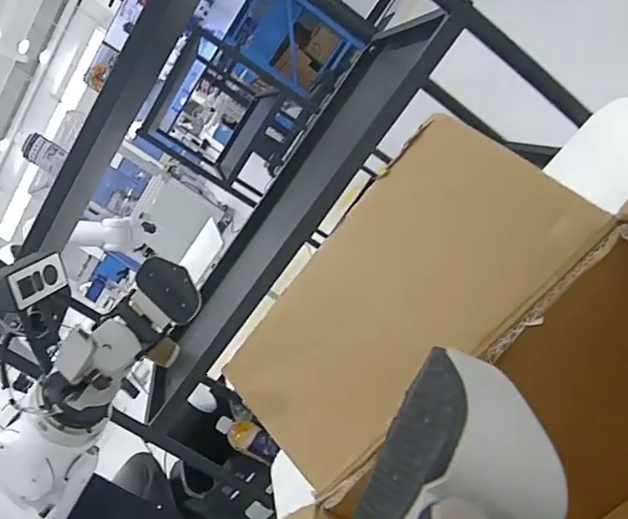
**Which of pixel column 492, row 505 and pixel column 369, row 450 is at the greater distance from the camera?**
pixel column 369, row 450

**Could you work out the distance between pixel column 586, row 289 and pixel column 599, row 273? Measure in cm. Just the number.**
1.0

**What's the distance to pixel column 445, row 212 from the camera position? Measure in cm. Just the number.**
32.9

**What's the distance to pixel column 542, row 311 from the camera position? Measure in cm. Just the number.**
30.4

